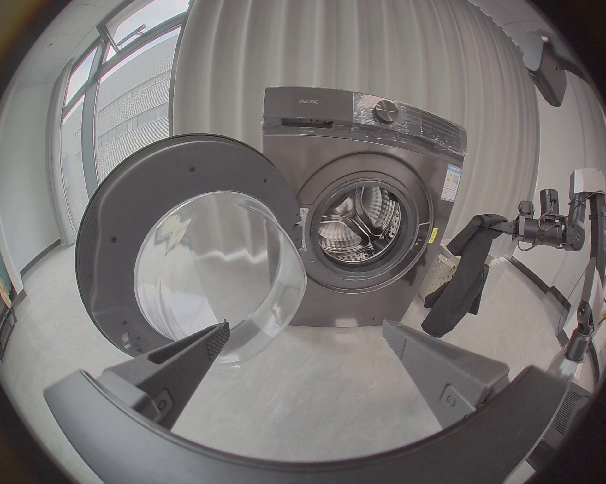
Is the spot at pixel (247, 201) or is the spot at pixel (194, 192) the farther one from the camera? I'd go with the spot at pixel (247, 201).
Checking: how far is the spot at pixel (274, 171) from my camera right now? I'd estimate 11.7 inches.
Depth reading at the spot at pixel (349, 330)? It's roughly 27.3 inches from the lens.
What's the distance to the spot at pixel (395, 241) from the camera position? The spot at pixel (395, 241) sits about 21.5 inches away.
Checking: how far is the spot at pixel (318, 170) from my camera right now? I'd say 15.8 inches.
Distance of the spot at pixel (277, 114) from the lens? About 12.7 inches.
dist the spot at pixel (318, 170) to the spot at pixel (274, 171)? roughly 5.9 inches
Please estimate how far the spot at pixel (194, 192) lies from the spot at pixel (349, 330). That's roughly 30.8 inches.
